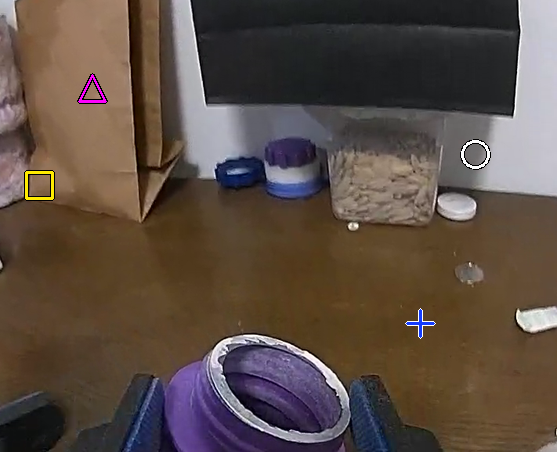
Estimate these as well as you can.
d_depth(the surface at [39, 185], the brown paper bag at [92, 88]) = 9.2 centimetres
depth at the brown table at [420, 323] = 32.3 centimetres
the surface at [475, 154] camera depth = 48.2 centimetres
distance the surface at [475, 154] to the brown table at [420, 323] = 24.3 centimetres
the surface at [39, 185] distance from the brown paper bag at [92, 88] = 16.8 centimetres
